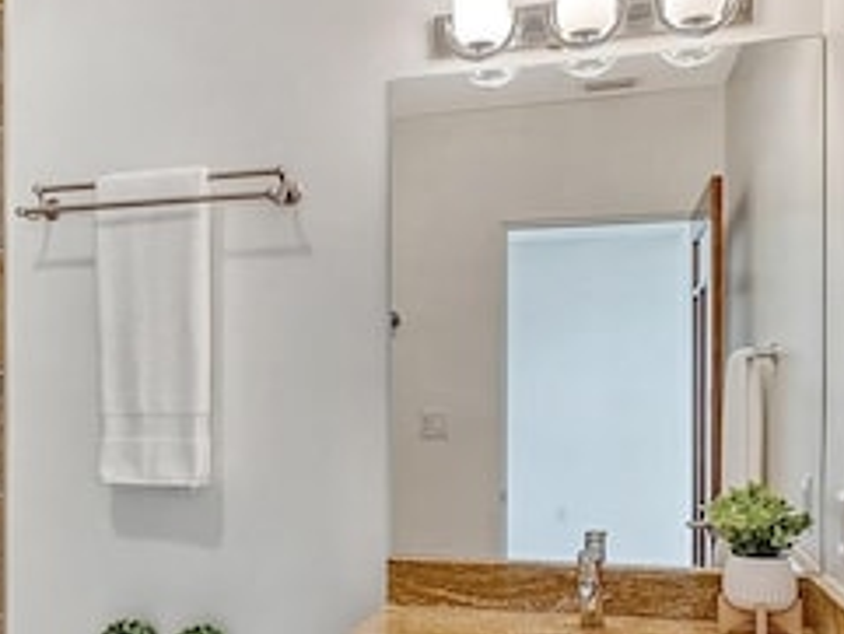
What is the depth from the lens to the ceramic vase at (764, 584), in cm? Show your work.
Opposite edges: (721, 584), (798, 584)
Real size parallel to the image plane ≈ 13.8 cm
Apparent size = 798 - 721 = 77 px
Focal length ≈ 1020 px
Depth = focal length · real size / apparent size = 1020 · 13.8 / 77 = 182.8 cm
